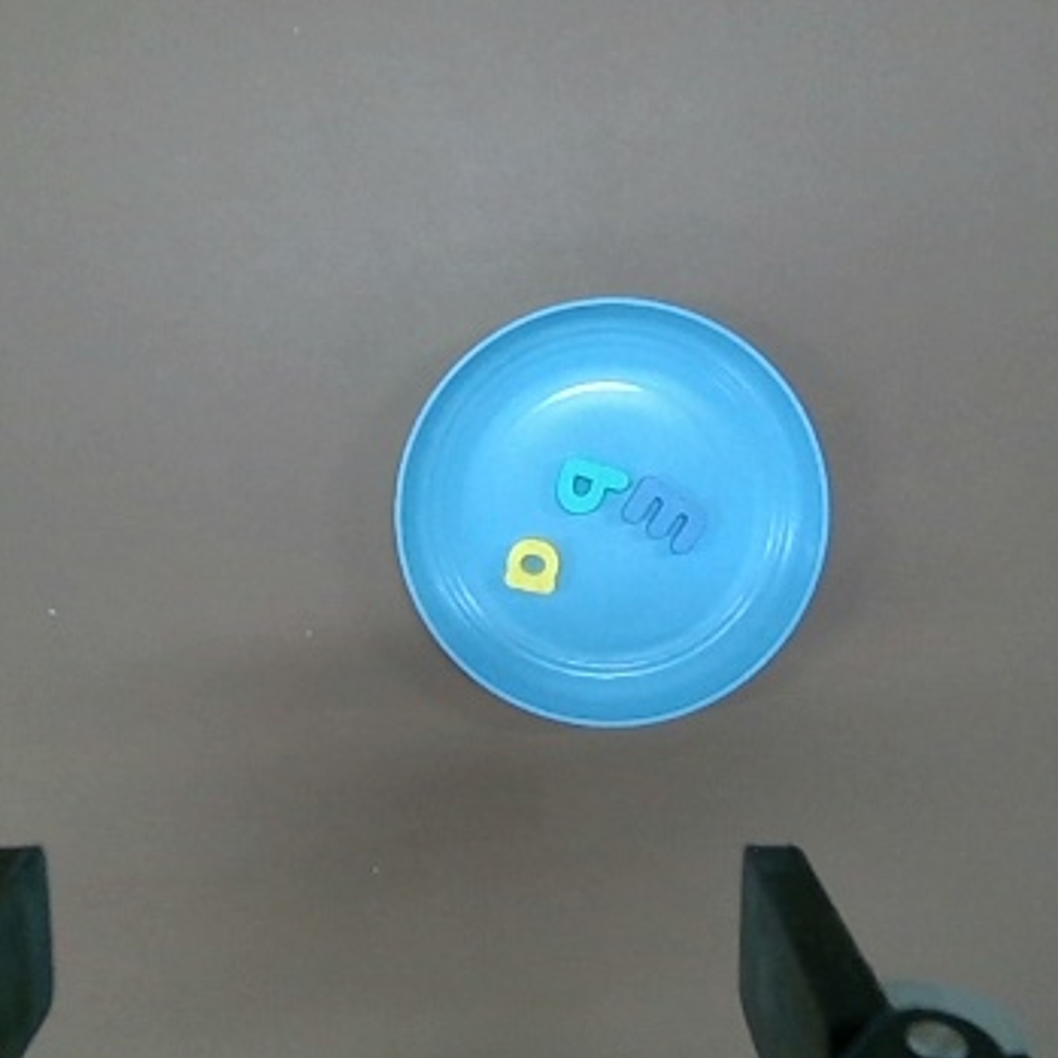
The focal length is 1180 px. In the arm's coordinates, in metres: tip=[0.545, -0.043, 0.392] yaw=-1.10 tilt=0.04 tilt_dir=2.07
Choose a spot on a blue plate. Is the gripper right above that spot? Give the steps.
Blue plate: pixel (616, 477)
Spot straight below the gripper: (487, 485)
Offset right in the image ≈ 0.061 m
Offset up in the image ≈ 0.003 m
Image right, in the arm's axes = (cos(yaw), sin(yaw)) = (cos(-1.10), sin(-1.10)) = (0.454, -0.891)
Image up, in the arm's axes = (-sin(yaw), cos(yaw)) = (0.891, 0.454)
Move = offset right * image right + offset up * image up = 0.061 * (0.454, -0.891) + 0.003 * (0.891, 0.454) = (0.030, -0.053) m
New position = tip + move = (0.545, -0.043) + (0.030, -0.053) = (0.575, -0.096) m
Length of the move = sqrt(0.030^2 + (-0.053)^2) = 0.061 m
Lined up (within 0.02 m)? 0.061 >= 0.02, so no
